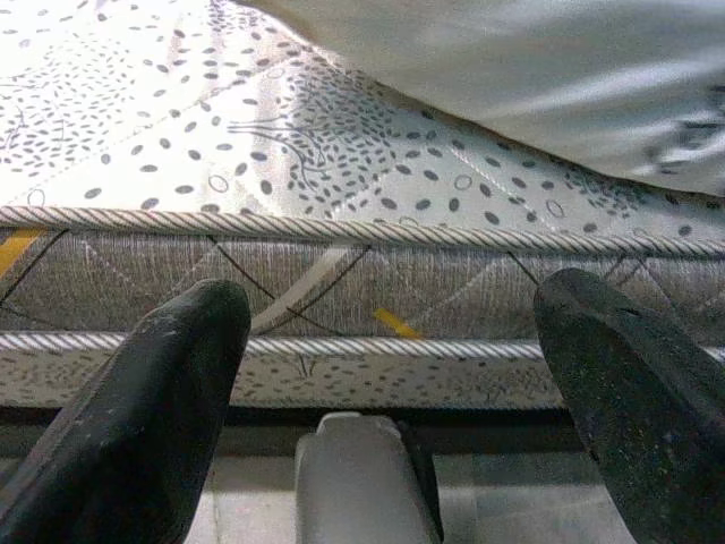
- The surface at (79,347) is how far from the camera? Report lengths in mm.
- approx. 246 mm
- The surface at (411,330) — depth? Report lengths in mm.
- approx. 242 mm
- From where the camera stands, is the surface at (410,178) or the surface at (521,399) closer?
- the surface at (410,178)
- Along the optical axis, what's the offset from the surface at (54,317) to the surface at (509,391)? Report lengths in mm.
- approx. 96 mm
- How far does the surface at (622,425) lie from the point of view of this shot? Report lengths in mm.
- approx. 69 mm
- distance the surface at (622,425) and the surface at (411,330)
Report lengths in mm.
- approx. 174 mm
